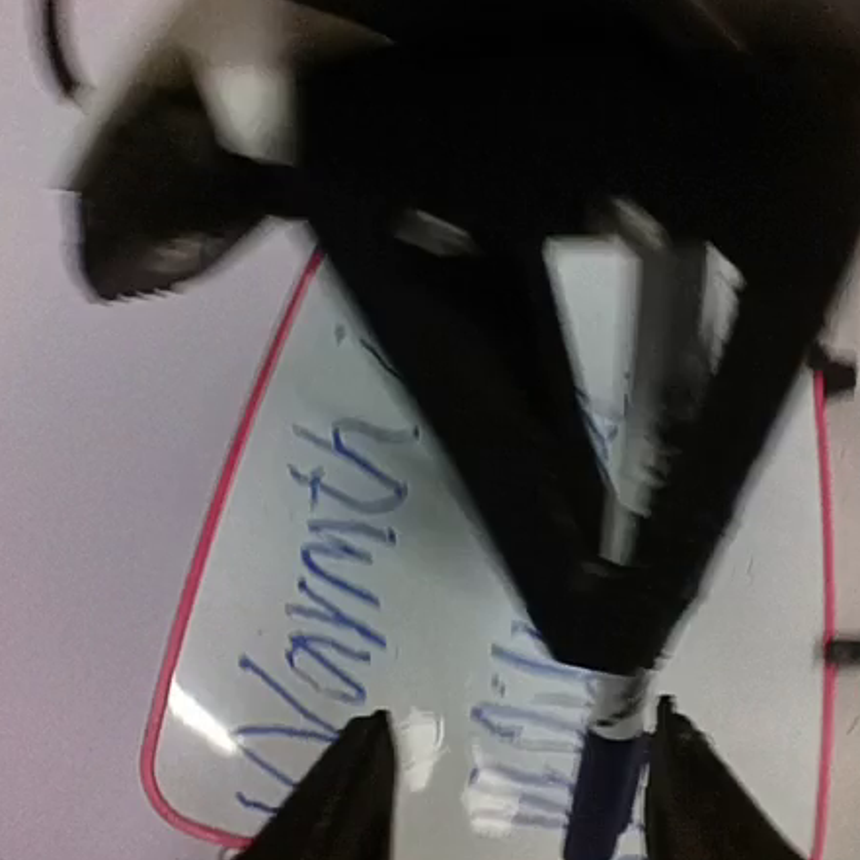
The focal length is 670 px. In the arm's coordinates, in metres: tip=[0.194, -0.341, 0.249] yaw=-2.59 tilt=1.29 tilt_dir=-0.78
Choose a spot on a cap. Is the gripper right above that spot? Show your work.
Cap: pixel (601, 798)
Going straight down, the gripper lands at: (586, 757)
Offset right in the picture ≈ -0.001 m
Offset up in the picture ≈ -0.008 m
Picture right, in the arm's axes = (cos(yaw), sin(yaw)) = (cos(-2.59), sin(-2.59)) = (-0.852, -0.524)
Picture up, in the arm's axes = (-sin(yaw), cos(yaw)) = (0.524, -0.852)
Move = offset right * picture right + offset up * picture up = -0.001 * (-0.852, -0.524) + (-0.008) * (0.524, -0.852) = (-0.003, 0.007) m
New position = tip + move = (0.194, -0.341) + (-0.003, 0.007) = (0.191, -0.334) m
Length of the move = sqrt((-0.003)^2 + 0.007^2) = 0.008 m
Lined up (within 0.02 m)? 0.008 < 0.02, so yes
